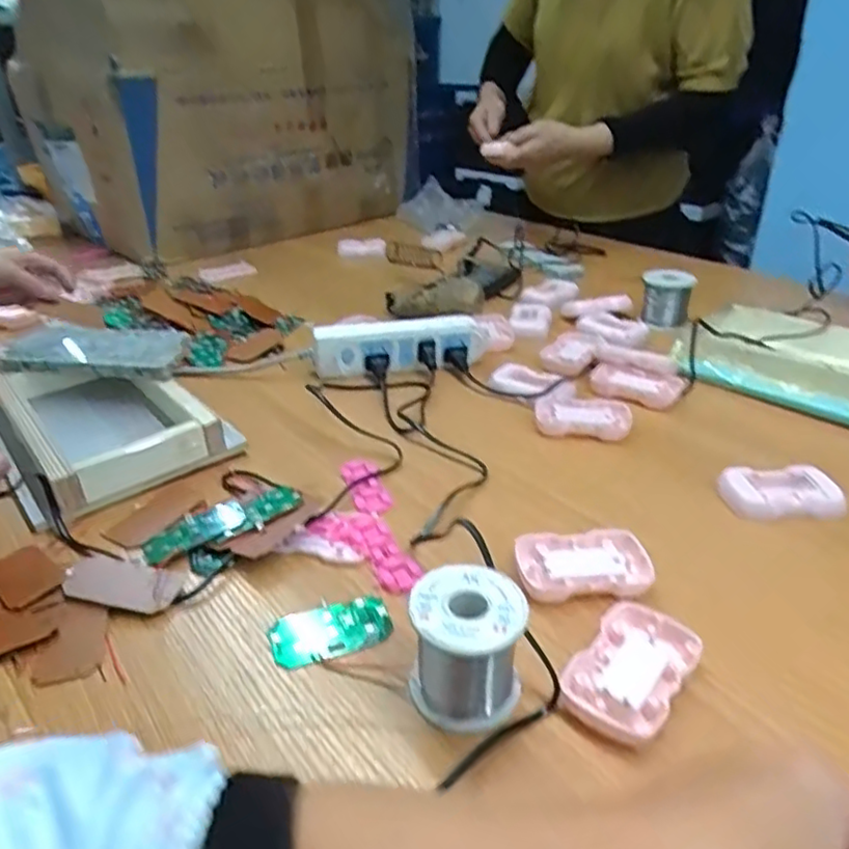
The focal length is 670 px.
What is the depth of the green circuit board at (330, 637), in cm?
41.7
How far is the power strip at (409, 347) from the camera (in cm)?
75.5
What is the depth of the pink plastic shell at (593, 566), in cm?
46.0
